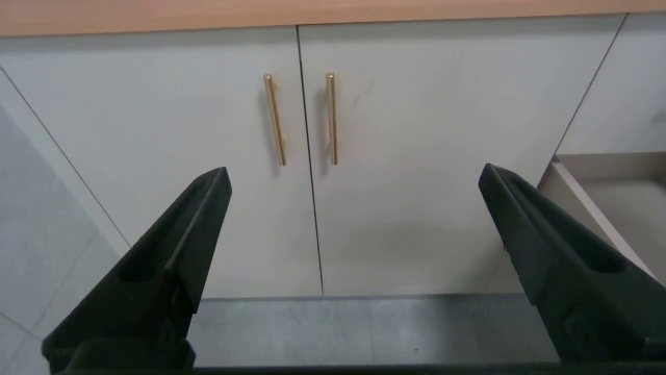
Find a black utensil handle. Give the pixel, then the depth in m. This photo doesn't show any black utensil handle.
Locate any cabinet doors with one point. 437,166
